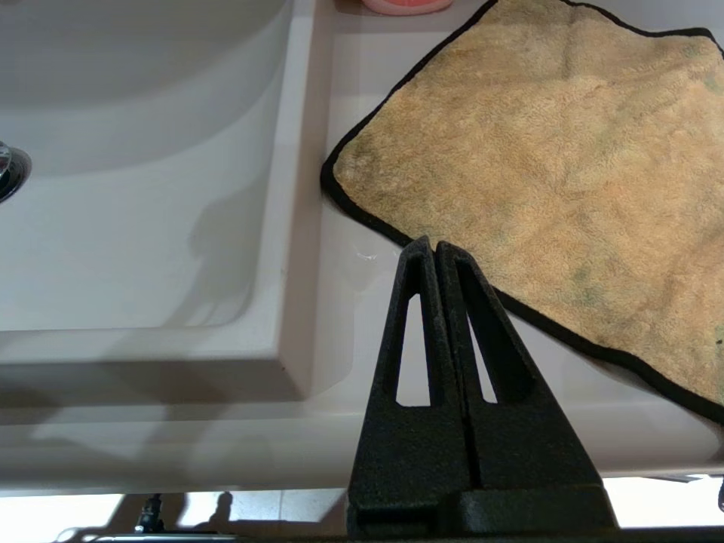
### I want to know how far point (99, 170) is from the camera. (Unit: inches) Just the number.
16.1

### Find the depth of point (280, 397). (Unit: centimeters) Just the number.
26.0

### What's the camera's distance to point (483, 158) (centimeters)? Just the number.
32.8

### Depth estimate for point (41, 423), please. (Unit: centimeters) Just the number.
27.5

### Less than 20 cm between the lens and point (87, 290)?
no

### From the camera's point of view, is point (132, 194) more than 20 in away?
no

